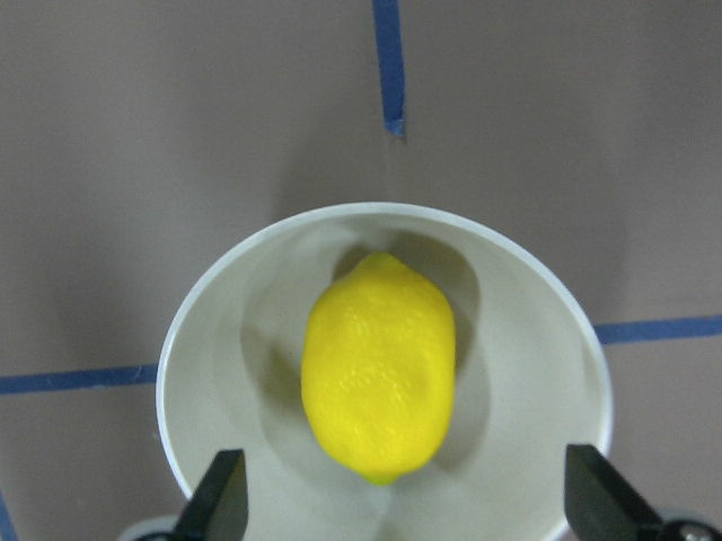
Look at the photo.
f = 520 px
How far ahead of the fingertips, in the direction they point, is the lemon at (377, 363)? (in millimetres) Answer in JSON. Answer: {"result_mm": 24}
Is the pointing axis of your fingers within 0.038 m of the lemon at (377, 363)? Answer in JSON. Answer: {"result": true}
